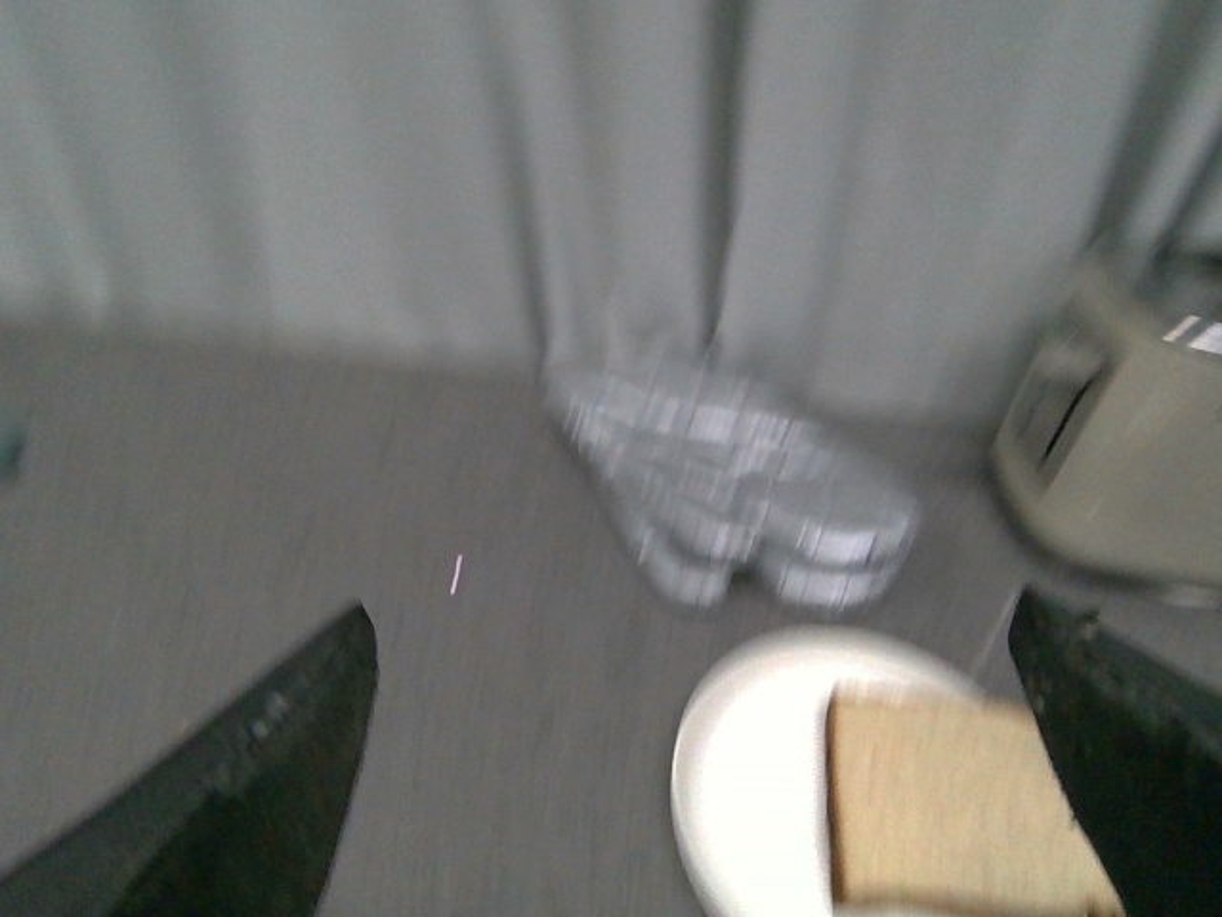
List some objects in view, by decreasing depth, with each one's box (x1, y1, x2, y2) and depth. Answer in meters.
gray curtain: [0, 0, 1222, 420]; 0.570 m
clear plastic package: [544, 361, 918, 611]; 0.510 m
beige toaster: [991, 256, 1222, 588]; 0.462 m
white plate: [670, 627, 978, 917]; 0.359 m

